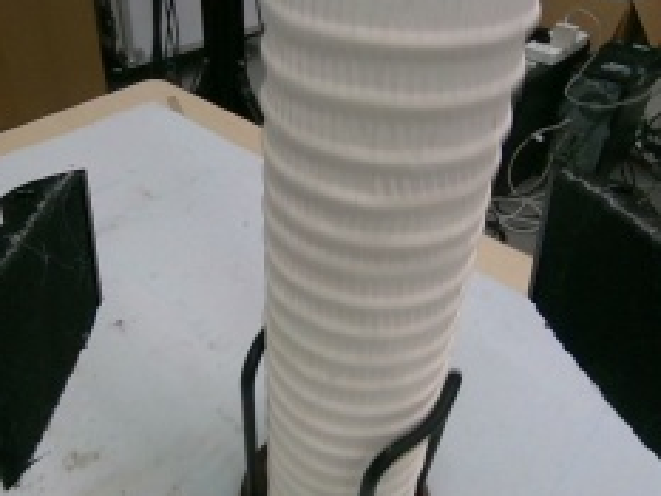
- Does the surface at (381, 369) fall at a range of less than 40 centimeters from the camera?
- yes
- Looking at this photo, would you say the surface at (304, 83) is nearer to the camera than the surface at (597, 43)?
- yes
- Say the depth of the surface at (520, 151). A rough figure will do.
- 172 centimeters
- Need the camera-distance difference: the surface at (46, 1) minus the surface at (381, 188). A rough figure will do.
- 163 centimeters
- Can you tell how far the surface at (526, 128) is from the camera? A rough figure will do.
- 169 centimeters
